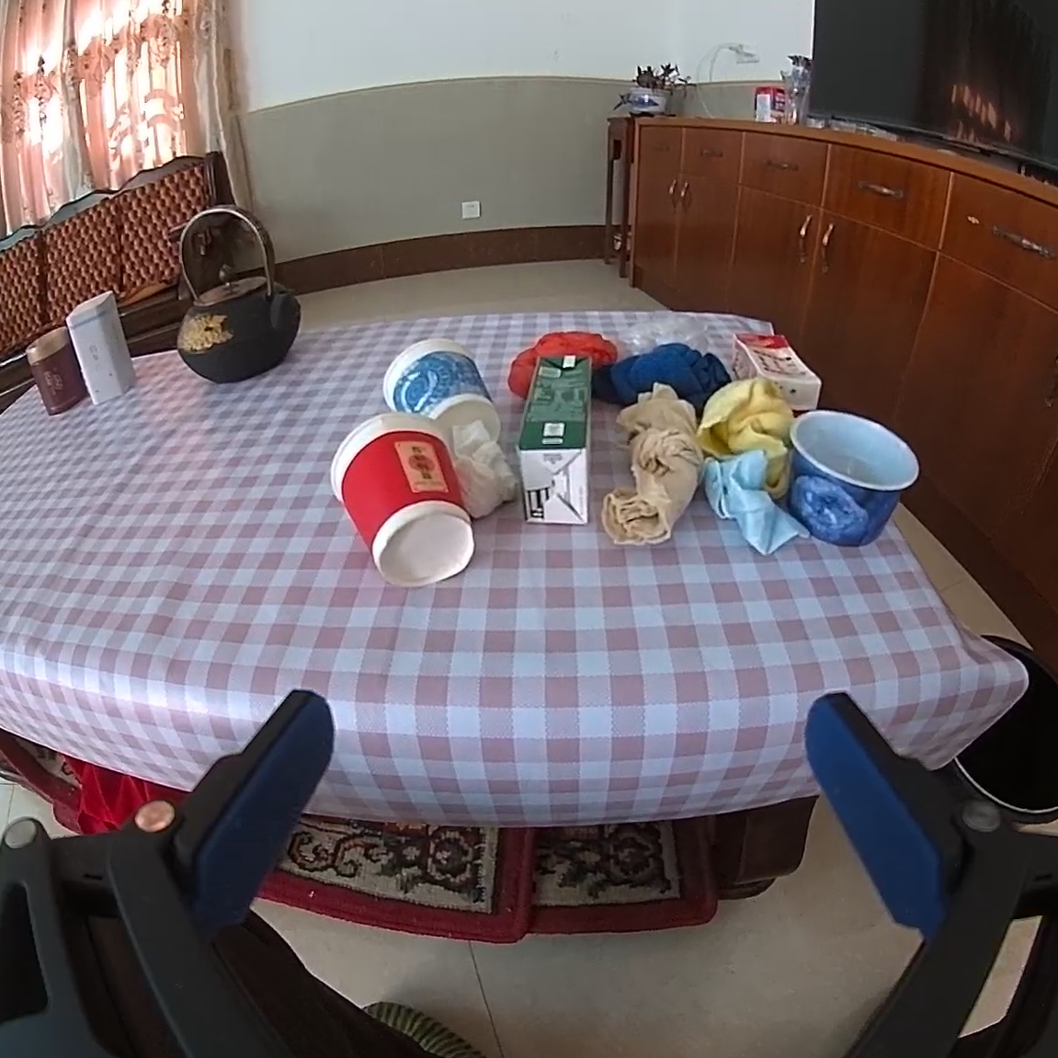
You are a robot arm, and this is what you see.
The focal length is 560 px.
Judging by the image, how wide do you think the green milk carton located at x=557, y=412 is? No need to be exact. 4cm wide.
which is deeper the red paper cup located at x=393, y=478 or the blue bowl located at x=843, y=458 I think the blue bowl.
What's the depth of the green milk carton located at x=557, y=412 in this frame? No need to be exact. The depth is 33cm.
